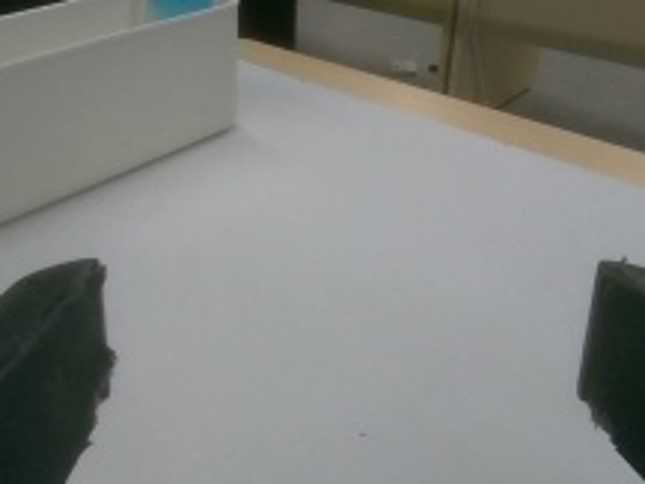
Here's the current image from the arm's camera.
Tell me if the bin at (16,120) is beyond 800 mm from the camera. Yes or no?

no

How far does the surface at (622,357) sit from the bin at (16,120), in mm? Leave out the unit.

348

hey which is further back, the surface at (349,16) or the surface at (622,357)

surface at (349,16)

